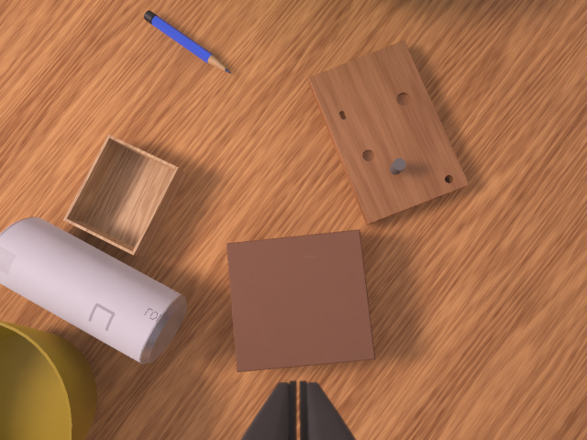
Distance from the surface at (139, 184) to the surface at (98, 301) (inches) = 4.0
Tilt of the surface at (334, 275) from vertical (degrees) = 90
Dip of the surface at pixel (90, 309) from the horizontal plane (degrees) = 9
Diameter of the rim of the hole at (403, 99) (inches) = 0.4
